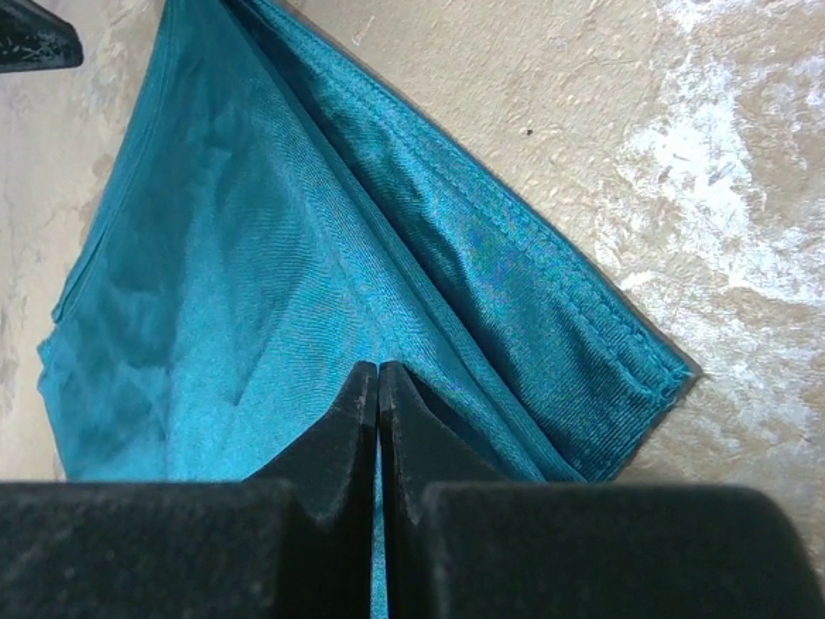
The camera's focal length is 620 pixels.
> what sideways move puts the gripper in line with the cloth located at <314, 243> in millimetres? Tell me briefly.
About 19 millimetres left, I think.
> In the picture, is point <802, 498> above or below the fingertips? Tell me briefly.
In the picture, point <802, 498> is below the fingertips.
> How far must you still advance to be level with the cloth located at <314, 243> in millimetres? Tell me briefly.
About 42 millimetres along the axis.
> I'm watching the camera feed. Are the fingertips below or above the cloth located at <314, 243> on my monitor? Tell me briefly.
In the camera image, the fingertips are below the cloth located at <314, 243>.
